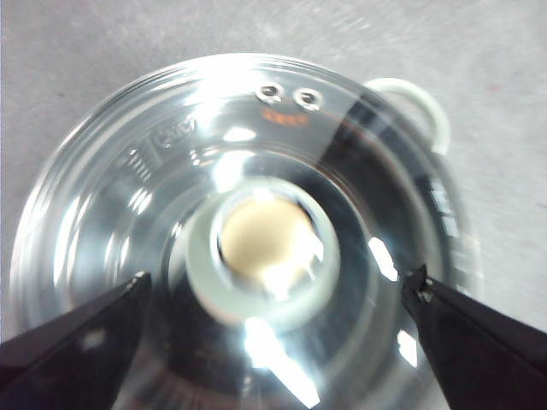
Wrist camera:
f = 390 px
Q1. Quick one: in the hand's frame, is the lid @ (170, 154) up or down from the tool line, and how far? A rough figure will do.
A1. up 13 mm

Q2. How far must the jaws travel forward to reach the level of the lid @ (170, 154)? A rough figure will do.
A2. 142 mm

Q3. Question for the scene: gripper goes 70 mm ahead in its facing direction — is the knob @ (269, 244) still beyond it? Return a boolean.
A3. false

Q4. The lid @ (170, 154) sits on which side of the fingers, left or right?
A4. left

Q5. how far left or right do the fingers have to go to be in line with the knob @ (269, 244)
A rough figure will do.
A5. left 4 mm

